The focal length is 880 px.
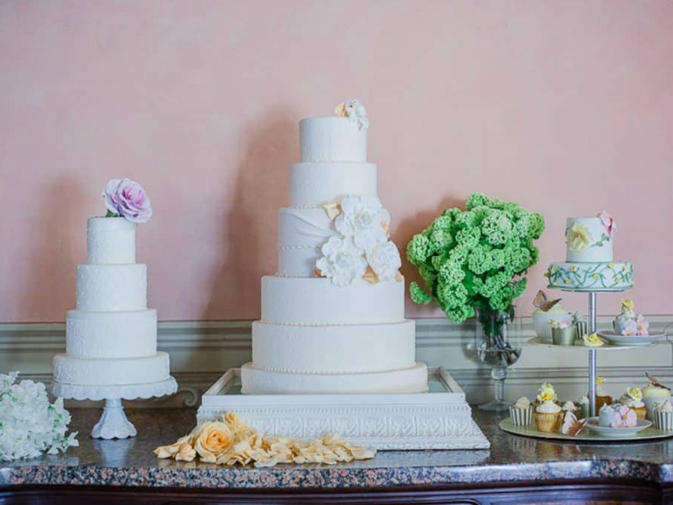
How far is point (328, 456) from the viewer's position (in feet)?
7.86

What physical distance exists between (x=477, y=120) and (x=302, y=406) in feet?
4.42

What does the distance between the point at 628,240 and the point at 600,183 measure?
24 cm

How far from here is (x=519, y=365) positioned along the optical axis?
11.0 ft

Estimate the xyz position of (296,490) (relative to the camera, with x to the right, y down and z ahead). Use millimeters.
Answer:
(-109, 645, 2383)

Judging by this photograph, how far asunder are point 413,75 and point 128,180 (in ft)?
3.81

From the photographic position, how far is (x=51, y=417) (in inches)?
103

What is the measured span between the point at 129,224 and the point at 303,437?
884mm

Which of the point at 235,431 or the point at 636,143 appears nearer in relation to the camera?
the point at 235,431

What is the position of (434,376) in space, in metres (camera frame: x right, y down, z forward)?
(0.35, 0.44, 3.15)

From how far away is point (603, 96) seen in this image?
10.9ft

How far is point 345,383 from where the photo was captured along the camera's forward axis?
2.70m

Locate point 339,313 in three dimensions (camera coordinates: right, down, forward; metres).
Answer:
(0.01, 0.19, 2.76)

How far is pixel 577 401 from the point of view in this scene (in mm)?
3271

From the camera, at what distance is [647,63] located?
3.33 m

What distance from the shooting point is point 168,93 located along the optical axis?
3.30 meters

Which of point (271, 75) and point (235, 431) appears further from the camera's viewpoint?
point (271, 75)

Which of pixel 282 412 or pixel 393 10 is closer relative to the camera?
pixel 282 412

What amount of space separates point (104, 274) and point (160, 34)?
1049 millimetres

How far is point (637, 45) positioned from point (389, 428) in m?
1.80

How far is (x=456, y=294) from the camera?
119 inches
